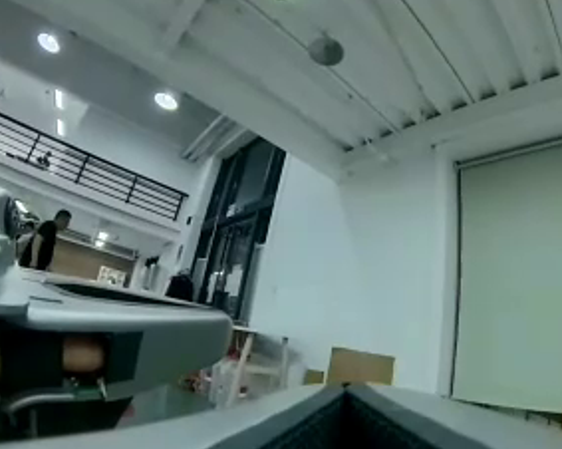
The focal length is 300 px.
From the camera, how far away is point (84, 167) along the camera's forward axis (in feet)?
22.813

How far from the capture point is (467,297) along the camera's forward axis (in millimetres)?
1806

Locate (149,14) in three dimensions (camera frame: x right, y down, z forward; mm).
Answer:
(-1002, -1499, 1937)

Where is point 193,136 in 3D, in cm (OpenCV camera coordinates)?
(-231.4, -228.9, 780.2)

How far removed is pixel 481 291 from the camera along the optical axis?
5.702 feet

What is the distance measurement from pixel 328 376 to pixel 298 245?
1488 millimetres

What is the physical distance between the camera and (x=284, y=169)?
430.2 centimetres

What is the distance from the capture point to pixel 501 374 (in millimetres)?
1428

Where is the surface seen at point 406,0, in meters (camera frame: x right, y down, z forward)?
(0.670, -1.333, 1.434)

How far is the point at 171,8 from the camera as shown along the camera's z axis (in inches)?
73.55

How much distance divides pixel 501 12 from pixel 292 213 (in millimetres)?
2918

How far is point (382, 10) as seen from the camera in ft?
5.065

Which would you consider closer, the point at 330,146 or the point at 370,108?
the point at 370,108

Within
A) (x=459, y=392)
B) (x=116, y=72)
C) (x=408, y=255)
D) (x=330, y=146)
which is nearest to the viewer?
(x=459, y=392)

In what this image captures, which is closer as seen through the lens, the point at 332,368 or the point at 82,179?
the point at 332,368

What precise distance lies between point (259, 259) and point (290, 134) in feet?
8.333

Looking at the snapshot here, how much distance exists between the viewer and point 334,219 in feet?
9.878

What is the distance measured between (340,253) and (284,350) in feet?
3.380

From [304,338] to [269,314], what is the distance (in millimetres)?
723

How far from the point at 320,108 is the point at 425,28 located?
115.4 centimetres

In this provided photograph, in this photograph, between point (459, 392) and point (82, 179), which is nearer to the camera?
point (459, 392)

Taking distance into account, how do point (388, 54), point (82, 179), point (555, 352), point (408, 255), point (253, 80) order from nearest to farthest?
1. point (555, 352)
2. point (388, 54)
3. point (408, 255)
4. point (253, 80)
5. point (82, 179)

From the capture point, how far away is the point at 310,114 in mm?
2665
